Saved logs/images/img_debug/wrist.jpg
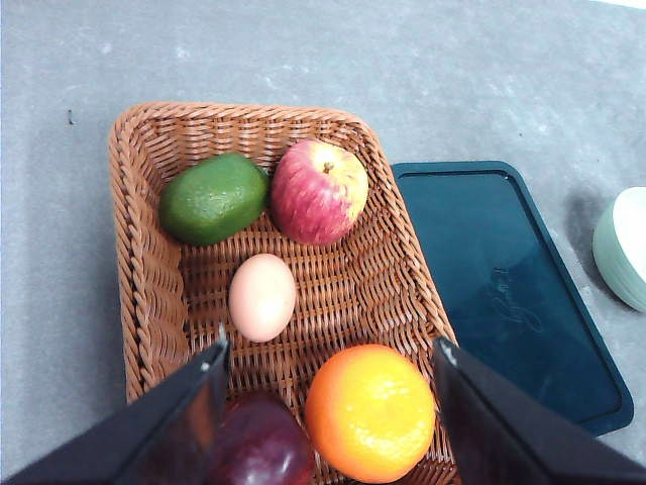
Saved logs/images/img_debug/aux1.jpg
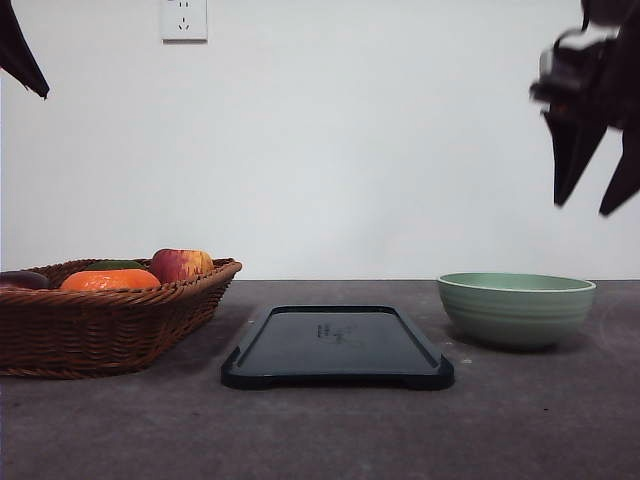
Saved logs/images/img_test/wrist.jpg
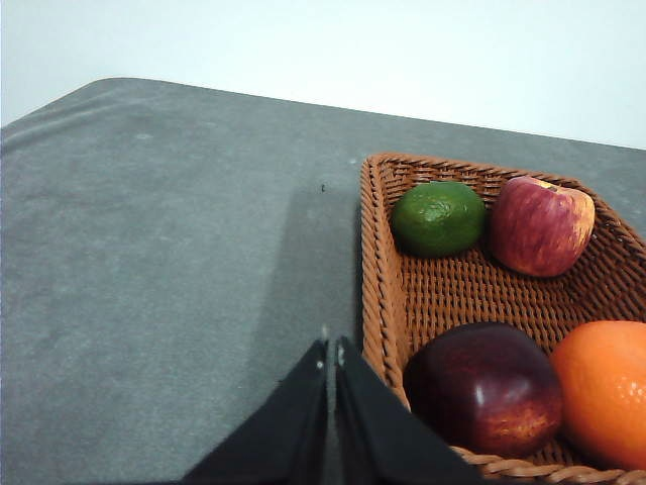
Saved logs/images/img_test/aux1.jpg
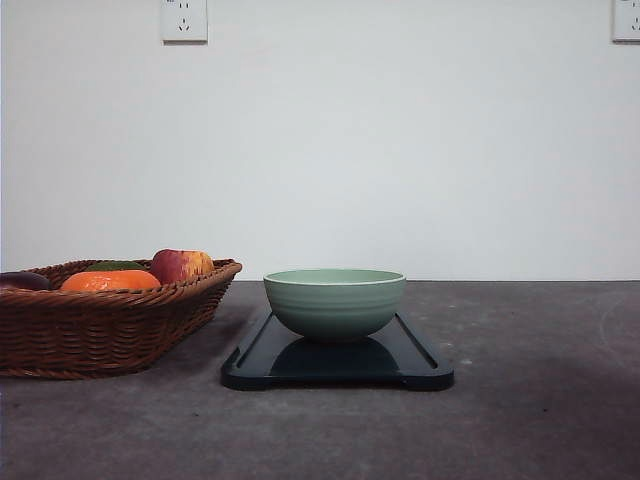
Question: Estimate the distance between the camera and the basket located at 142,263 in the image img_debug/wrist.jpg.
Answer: The camera is 268mm from the basket located at 142,263 in the image img_debug/wrist.jpg.

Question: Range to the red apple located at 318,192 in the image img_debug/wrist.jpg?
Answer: It's 312mm away.

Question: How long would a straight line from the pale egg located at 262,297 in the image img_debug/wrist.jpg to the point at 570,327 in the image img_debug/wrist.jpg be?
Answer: Estimated: 293mm.

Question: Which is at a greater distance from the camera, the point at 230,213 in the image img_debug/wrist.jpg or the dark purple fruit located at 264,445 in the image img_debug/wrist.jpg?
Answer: Probably the point at 230,213 in the image img_debug/wrist.jpg.

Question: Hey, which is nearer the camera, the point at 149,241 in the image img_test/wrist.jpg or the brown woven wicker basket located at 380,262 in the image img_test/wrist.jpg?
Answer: Pretty sure it's the brown woven wicker basket located at 380,262 in the image img_test/wrist.jpg.

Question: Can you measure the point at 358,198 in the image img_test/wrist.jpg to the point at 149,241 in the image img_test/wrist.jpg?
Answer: I get 205mm.

